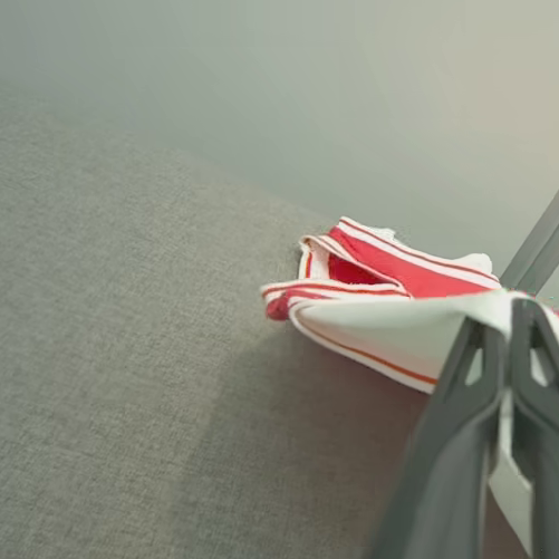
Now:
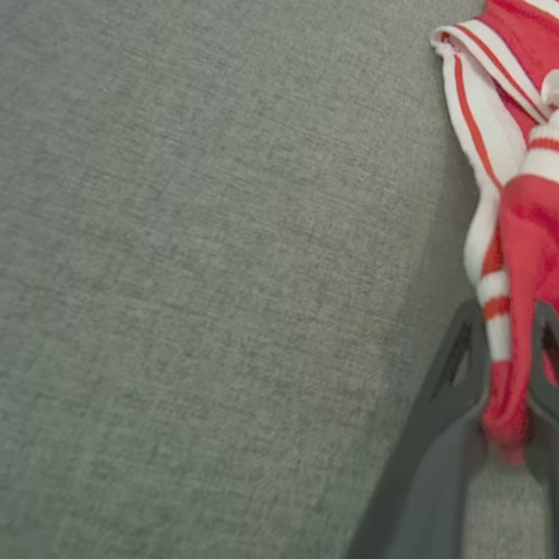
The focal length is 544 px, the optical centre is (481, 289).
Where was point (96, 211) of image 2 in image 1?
[49, 401]
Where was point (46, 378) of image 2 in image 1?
[13, 490]
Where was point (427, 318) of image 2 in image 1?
[244, 462]
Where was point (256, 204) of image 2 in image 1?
[144, 397]
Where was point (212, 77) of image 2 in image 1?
[125, 325]
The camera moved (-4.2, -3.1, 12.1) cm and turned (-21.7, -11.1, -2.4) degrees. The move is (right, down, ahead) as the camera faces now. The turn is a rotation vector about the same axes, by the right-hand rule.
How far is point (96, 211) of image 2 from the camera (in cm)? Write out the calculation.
Same point in image 1: (49, 401)
Lens distortion: too large to triangulate
Depth by eye ≈ 12.1 cm
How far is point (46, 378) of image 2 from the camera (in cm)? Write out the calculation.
Same point in image 1: (13, 490)
Lens distortion: too large to triangulate
Depth by eye ≈ 10.2 cm
